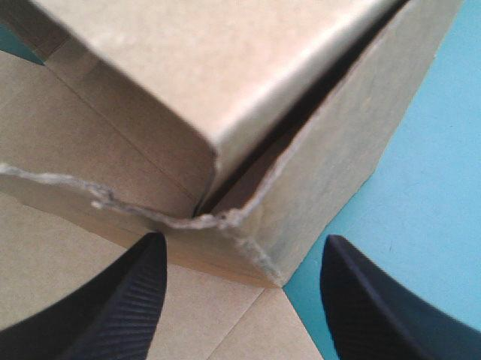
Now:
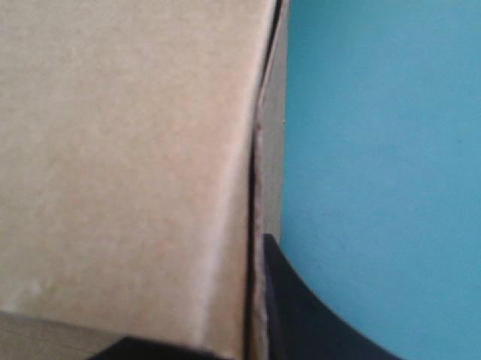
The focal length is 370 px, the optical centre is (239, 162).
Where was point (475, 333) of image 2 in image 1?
out of view
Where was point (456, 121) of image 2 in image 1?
out of view
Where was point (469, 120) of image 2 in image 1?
out of view
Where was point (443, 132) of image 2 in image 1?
out of view
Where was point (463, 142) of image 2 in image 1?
out of view
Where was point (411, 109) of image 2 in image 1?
out of view
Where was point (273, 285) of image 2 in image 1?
on the gripper
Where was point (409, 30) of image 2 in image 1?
out of view
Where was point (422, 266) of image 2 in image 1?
out of view
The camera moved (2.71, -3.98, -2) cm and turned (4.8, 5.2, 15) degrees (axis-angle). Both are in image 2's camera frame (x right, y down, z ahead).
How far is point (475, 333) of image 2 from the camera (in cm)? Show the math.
In image 1: out of view, so can't triangulate
Depth ~ 24.2 cm
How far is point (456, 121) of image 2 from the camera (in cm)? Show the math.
In image 1: out of view, so can't triangulate
Depth ~ 28.8 cm
